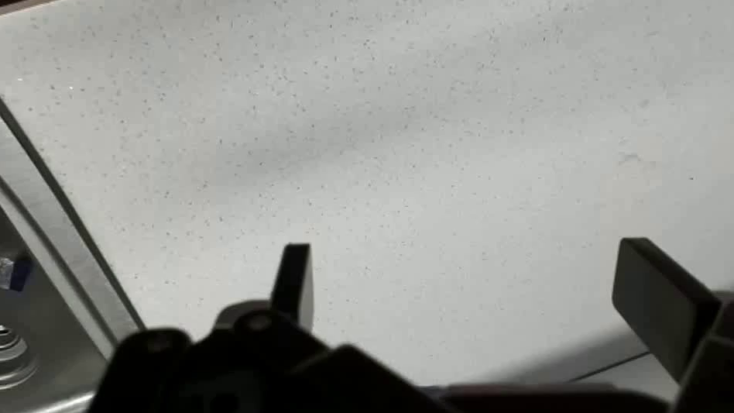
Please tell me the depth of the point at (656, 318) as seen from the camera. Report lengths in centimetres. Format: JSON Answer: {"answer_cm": 13.9}
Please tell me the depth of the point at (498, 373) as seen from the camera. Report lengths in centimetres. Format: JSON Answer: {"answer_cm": 73.0}
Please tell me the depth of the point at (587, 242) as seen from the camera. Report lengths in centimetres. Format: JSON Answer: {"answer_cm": 64.9}
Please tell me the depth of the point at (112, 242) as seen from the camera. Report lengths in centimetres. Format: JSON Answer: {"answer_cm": 48.6}
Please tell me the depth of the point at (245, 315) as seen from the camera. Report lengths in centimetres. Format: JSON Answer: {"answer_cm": 11.6}
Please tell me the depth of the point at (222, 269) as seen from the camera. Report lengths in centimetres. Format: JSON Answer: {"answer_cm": 53.2}
